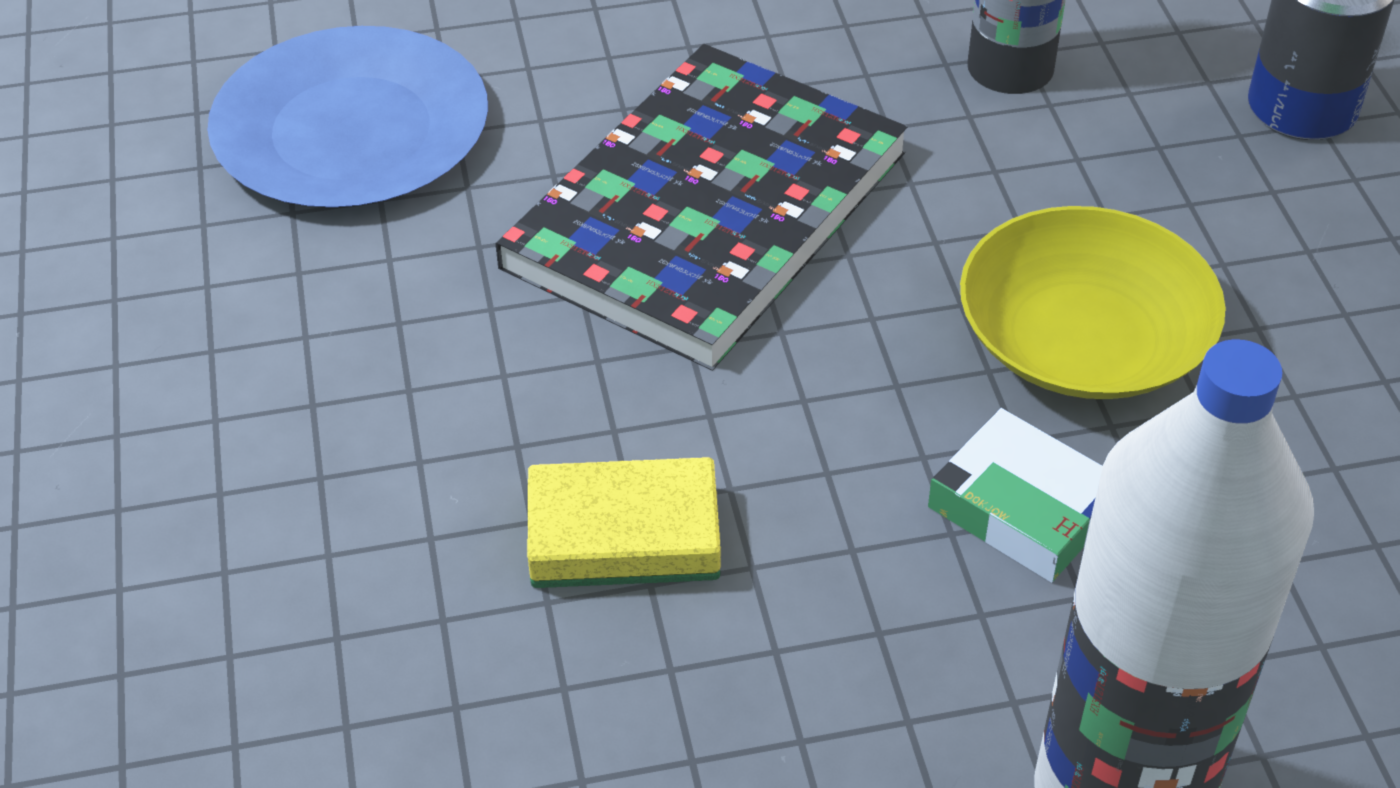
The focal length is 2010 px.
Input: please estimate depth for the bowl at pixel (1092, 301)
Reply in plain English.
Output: Maybe 1.23 m.
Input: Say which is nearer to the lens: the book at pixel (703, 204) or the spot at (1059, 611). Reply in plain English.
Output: I'd say the spot at (1059, 611).
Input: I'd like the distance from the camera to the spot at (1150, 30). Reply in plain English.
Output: Somewhere near 1.42 m.
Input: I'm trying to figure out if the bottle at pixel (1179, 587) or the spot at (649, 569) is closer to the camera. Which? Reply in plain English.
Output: The bottle at pixel (1179, 587), I think.
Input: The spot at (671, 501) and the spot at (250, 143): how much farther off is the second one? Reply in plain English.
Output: By about 0.23 m.
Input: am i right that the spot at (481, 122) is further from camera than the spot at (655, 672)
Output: yes
